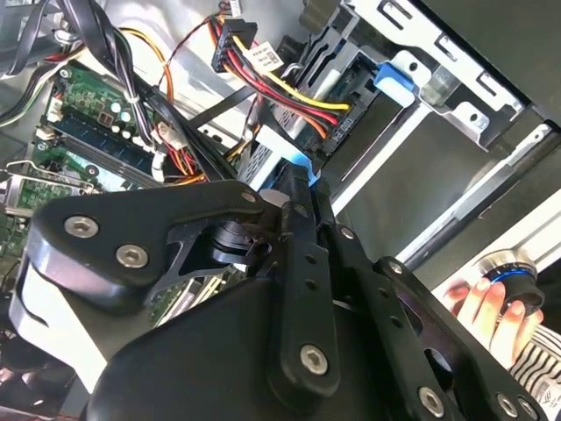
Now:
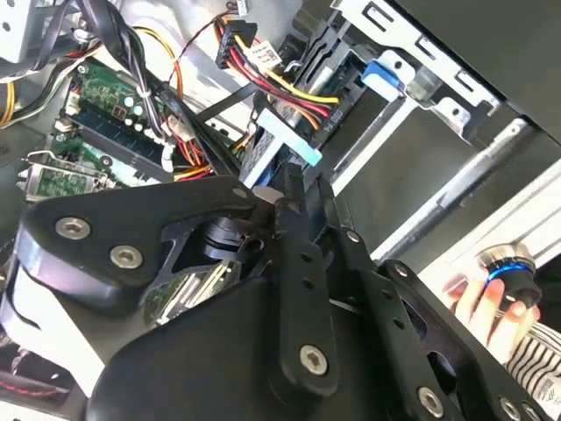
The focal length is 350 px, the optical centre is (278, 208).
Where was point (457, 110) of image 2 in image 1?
[475, 116]
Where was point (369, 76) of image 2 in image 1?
[383, 80]
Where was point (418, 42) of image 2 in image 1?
[438, 41]
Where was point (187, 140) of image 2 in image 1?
[178, 148]
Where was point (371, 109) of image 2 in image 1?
[383, 115]
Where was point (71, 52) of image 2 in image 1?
[52, 55]
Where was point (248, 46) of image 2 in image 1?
[248, 47]
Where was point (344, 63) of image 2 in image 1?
[351, 65]
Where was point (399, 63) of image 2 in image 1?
[414, 65]
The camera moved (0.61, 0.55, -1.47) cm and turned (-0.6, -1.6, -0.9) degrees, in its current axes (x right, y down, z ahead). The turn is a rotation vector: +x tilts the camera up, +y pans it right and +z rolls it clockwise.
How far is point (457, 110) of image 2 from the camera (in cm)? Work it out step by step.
In image 1: (475, 116)
Lens distortion: small
Without the rotation = (475, 116) rotated by (0.6, 1.6, 0.9) degrees = (490, 114)
Shift in x = 490 − 457 = 33 px
Pixels from centre = 490 − 278 = 212 px
Depth = (focal length × move right − pixels from centre × move ahead) / shift = (350 × 0.61 − 212 × (-1.47)) / 33 = (213.5 − (-311.64)) / 33 = 525.14 / 33 = 15.9 cm
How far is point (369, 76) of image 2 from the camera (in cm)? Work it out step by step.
In image 1: (383, 80)
Lens distortion: small
Without the rotation = (383, 80) rotated by (0.6, 1.6, 0.9) degrees = (396, 76)
Shift in x = 396 − 369 = 27 px
Pixels from centre = 396 − 278 = 118 px
Depth = (focal length × move right − pixels from centre × move ahead) / shift = (350 × 0.61 − 118 × (-1.47)) / 27 = (213.5 − (-173.46)) / 27 = 386.96 / 27 = 14.3 cm
